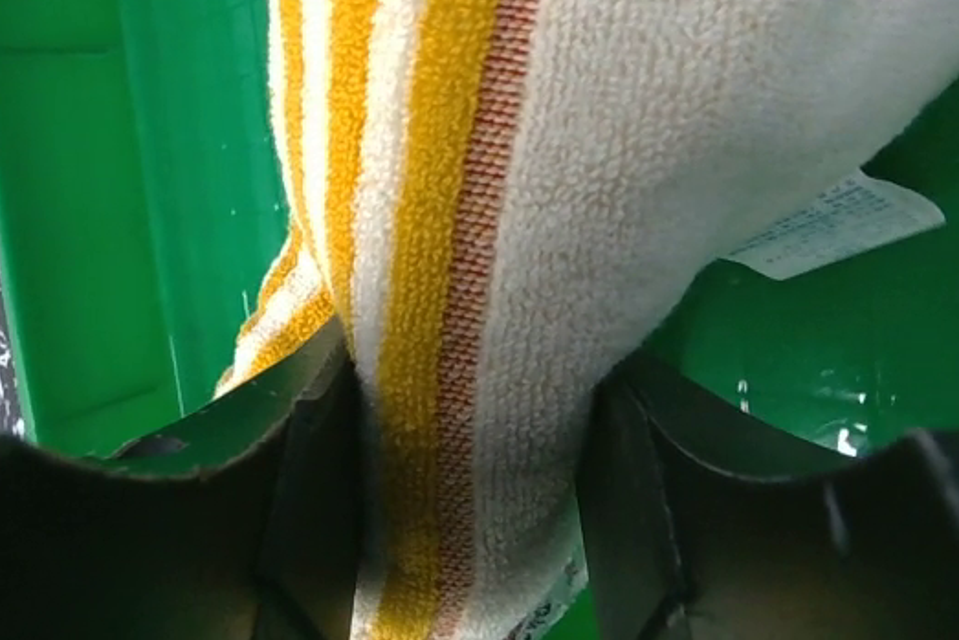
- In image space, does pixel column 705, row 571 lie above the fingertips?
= no
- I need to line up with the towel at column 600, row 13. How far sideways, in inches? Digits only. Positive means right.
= 0.6
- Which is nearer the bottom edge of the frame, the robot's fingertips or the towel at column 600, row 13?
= the robot's fingertips
